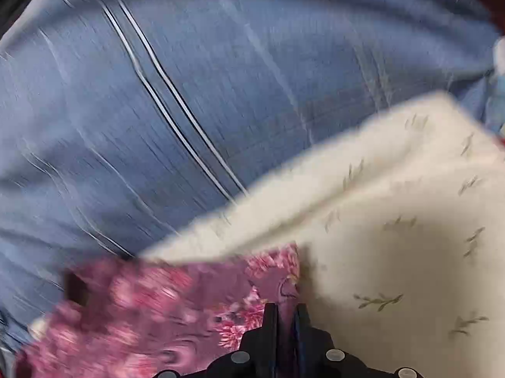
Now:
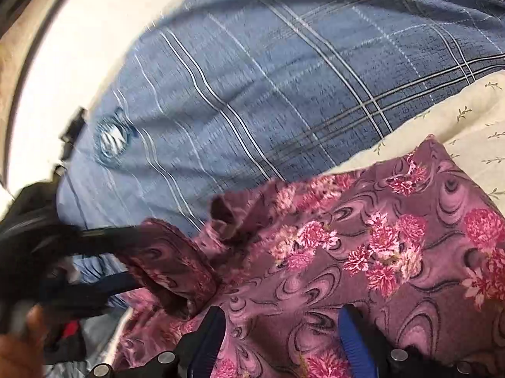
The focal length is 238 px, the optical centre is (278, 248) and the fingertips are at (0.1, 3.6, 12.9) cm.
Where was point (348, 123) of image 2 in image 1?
[182, 183]
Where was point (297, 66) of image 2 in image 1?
[113, 105]
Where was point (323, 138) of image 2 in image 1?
[154, 205]
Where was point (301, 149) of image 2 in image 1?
[131, 219]
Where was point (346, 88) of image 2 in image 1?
[175, 138]
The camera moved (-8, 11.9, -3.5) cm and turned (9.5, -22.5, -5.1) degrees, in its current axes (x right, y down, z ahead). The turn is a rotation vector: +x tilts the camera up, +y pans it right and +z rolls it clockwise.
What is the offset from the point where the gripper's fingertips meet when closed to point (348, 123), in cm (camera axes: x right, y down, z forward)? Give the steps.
Match in image 1: (182, 183)
Lens distortion: too large to triangulate
Depth by eye ≈ 23.4 cm
Right of the camera ≈ 7.9 cm
Down from the camera ≈ -14.2 cm
Offset = (right, down, depth) - fingertips = (7.9, -14.2, 23.4) - (0.1, 3.6, 12.9) = (7.8, -17.8, 10.5) cm
Between the fingers? no
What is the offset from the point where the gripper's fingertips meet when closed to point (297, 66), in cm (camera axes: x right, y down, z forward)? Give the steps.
Match in image 1: (113, 105)
Lens distortion: too large to triangulate
Depth by eye ≈ 21.7 cm
Right of the camera ≈ 2.1 cm
Down from the camera ≈ -21.3 cm
Offset = (right, down, depth) - fingertips = (2.1, -21.3, 21.7) - (0.1, 3.6, 12.9) = (2.0, -24.9, 8.8) cm
Between the fingers? no
